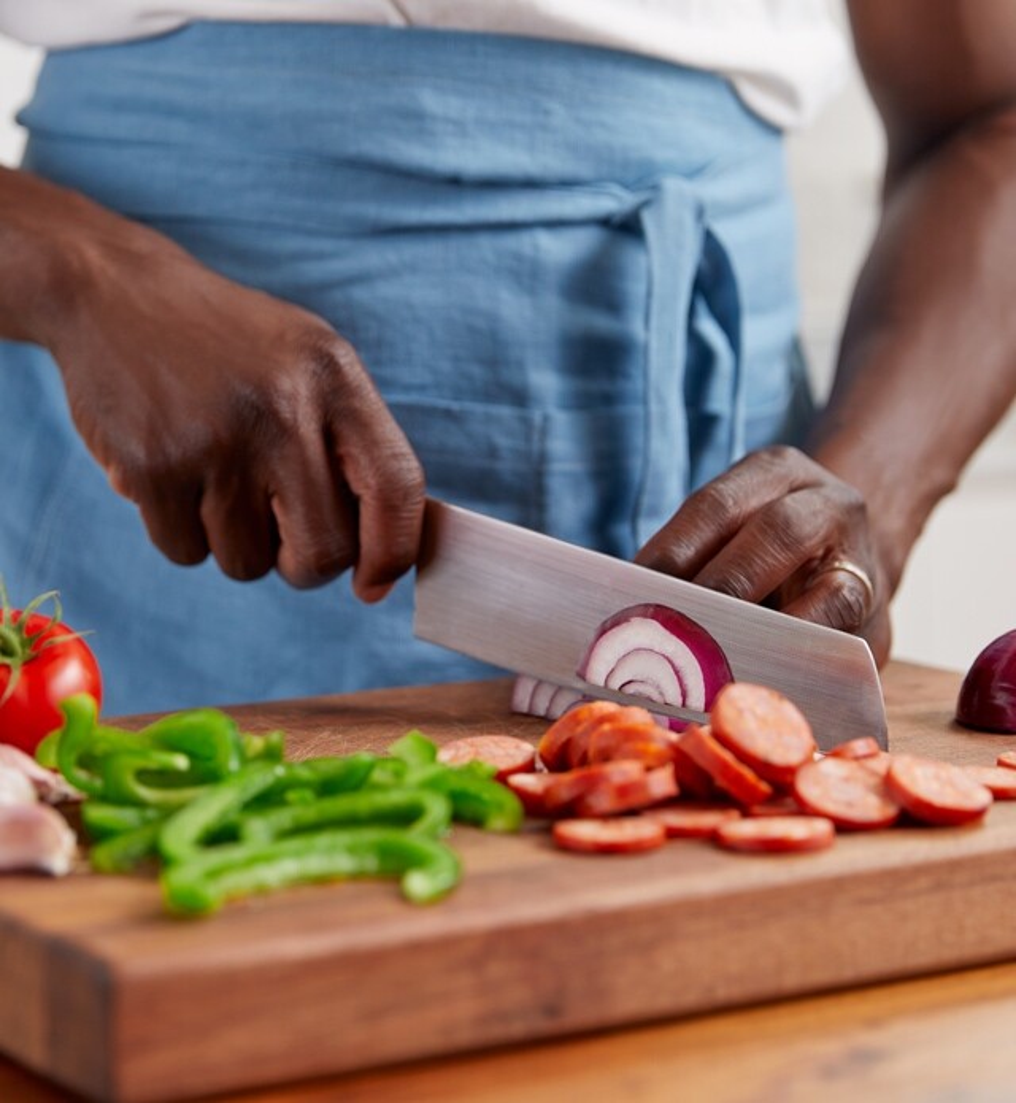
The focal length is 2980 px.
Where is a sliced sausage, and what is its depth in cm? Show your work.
Location: (777, 833)
Endpoints: (715, 837), (835, 832)
Size in the image = √((835 - 715)² + (837 - 832)²) = 120 px
Real size ≈ 3.7 cm
Depth = focal length × real size / size in the image = 2980 × 3.7 / 120 = 91.9 cm
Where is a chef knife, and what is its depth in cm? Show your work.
Location: (588, 588)
Endpoints: (419, 565), (880, 689)
Size in the image = √((880 - 419)² + (689 - 565)²) = 477 px
Real size ≈ 18.0 cm
Depth = focal length × real size / size in the image = 2980 × 18.0 / 477 = 112.5 cm
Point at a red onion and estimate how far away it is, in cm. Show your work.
Location: (658, 659)
Endpoints: (592, 641), (732, 678)
Size in the image = √((732 - 592)² + (678 - 641)²) = 145 px
Real size ≈ 5.3 cm
Depth = focal length × real size / size in the image = 2980 × 5.3 / 145 = 108.9 cm
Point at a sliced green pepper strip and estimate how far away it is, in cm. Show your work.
Location: (310, 865)
Endpoints: (161, 878), (456, 856)
Size in the image = √((456 - 161)² + (878 - 856)²) = 296 px
Real size ≈ 8.8 cm
Depth = focal length × real size / size in the image = 2980 × 8.8 / 296 = 88.6 cm
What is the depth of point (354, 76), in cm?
120.3
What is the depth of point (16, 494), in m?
1.26
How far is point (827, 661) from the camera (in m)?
1.08
